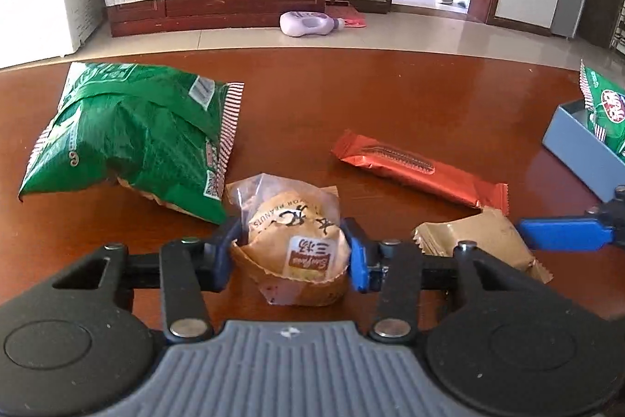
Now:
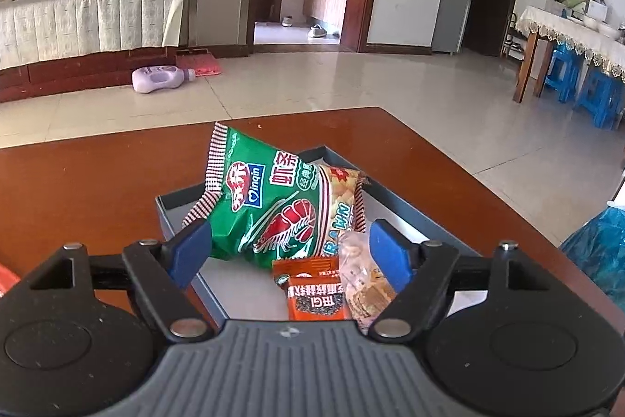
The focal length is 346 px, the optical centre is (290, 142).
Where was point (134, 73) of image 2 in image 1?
[283, 16]
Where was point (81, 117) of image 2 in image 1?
hidden
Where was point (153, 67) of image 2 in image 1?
[302, 12]
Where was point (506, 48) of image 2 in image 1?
[615, 41]
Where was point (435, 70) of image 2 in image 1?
[556, 52]
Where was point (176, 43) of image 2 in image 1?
out of view
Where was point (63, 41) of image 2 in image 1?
out of view
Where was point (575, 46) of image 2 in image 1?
out of view
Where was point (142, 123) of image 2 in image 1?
hidden
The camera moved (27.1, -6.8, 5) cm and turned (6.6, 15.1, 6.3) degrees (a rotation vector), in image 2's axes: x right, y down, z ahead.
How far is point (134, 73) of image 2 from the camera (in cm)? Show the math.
Match in image 1: (283, 16)
Lens distortion: too large to triangulate
Depth by eye: about 166.9 cm
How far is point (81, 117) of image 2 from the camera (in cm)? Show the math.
Match in image 1: hidden, so can't triangulate
Depth by eye: about 139.5 cm
